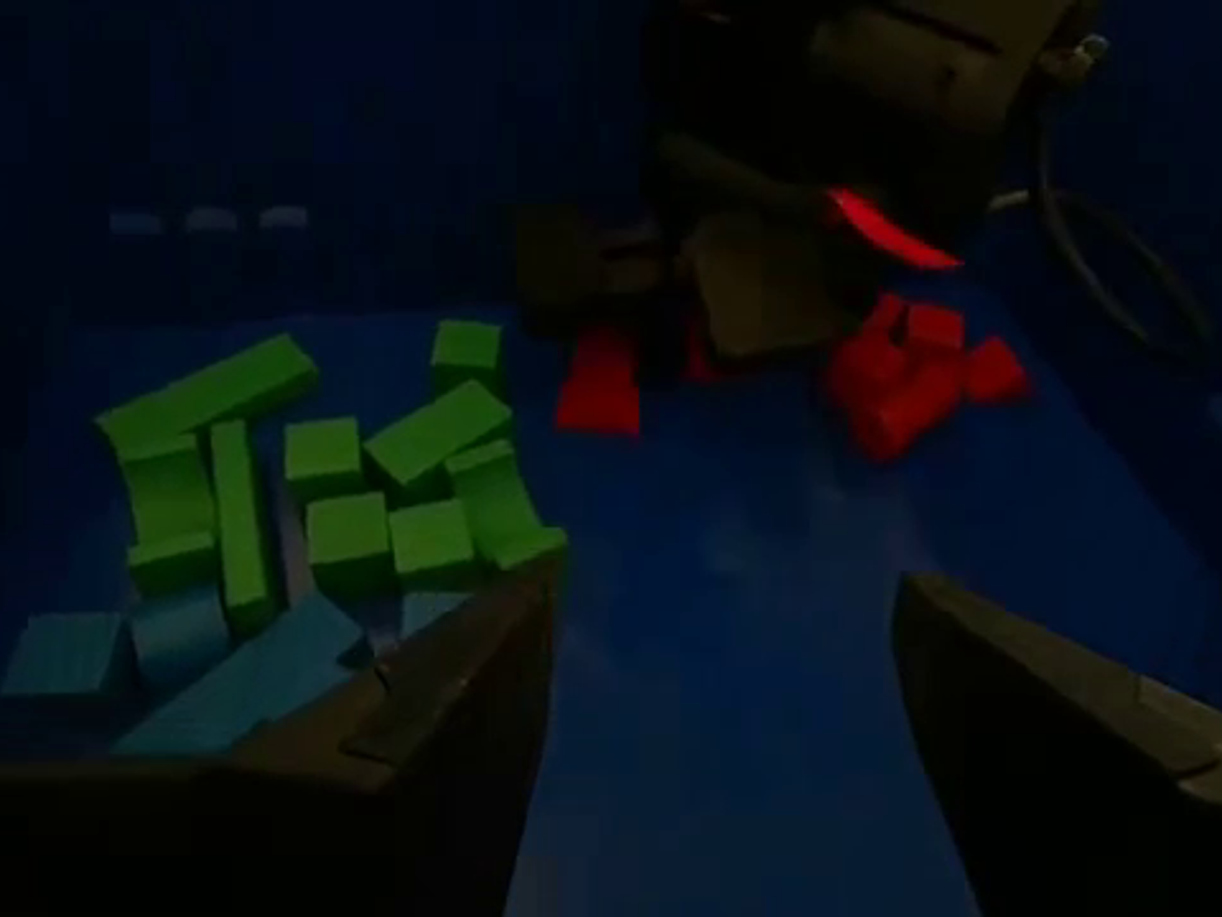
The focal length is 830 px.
Would someone who claims the small blue block at pixel (64, 661) lies right of the image centre be mistaken? Yes.
Starting at the small blue block at pixel (64, 661) in the picture, which direction, left or right, leads horizontally to the long blue block at pixel (278, 673)? Right.
Which direction, left or right as seen by the camera, moves the long blue block at pixel (278, 673) horizontally farther from the red block at pixel (907, 411)? Left.
With focus locked on the red block at pixel (907, 411), does the small blue block at pixel (64, 661) sit in front of the focus or behind the focus? In front of the focus.
Which half of the picture (left or right) would you mask so that the red block at pixel (907, 411) stays visible? Left.
